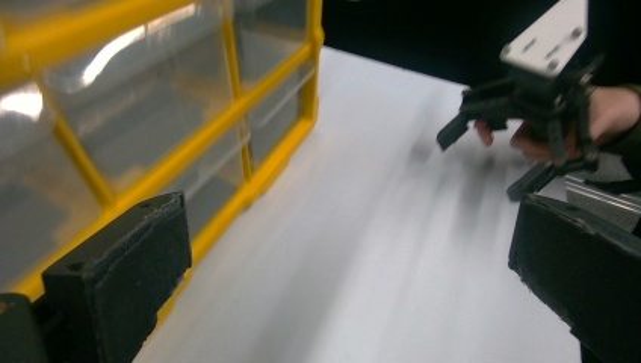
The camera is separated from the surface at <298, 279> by 29.2 cm.
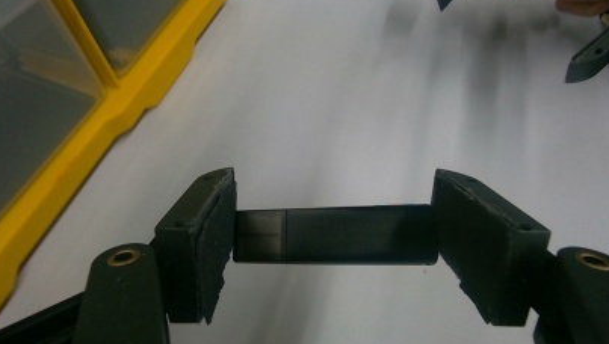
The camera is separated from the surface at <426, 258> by 8.4 cm.
